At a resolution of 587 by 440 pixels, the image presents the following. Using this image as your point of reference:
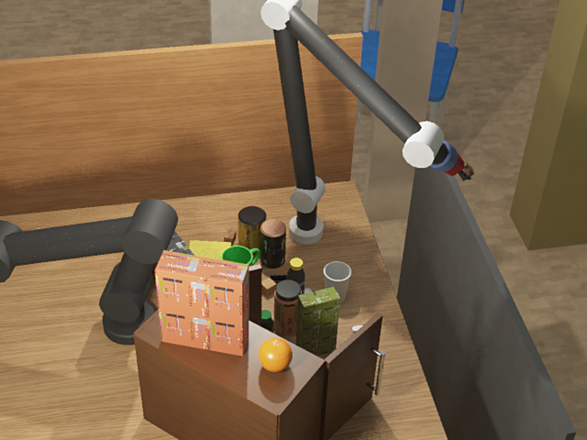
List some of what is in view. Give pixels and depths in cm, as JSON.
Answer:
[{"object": "can", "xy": [250, 226], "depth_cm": 257.9}]

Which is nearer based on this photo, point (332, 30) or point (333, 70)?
point (333, 70)

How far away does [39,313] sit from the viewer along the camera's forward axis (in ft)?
8.115

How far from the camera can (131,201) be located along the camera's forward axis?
288.5 centimetres

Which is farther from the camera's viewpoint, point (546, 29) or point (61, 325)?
point (546, 29)

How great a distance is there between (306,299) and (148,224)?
1.315 ft

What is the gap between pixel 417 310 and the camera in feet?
9.987

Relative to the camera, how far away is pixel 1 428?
7.279 ft

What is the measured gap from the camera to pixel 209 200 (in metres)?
2.802

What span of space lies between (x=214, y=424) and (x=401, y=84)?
76.20 inches

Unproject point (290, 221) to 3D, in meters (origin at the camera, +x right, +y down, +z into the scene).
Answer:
(-0.009, 0.004, 2.699)

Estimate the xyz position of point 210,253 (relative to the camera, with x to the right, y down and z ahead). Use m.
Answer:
(-0.216, 0.087, 2.608)

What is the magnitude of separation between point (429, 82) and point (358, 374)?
1.789m

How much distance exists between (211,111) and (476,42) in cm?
278.6

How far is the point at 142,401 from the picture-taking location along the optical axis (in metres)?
2.205

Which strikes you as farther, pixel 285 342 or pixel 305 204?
pixel 305 204

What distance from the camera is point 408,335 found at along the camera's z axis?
8.053 feet

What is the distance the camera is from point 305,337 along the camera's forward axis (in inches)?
91.95
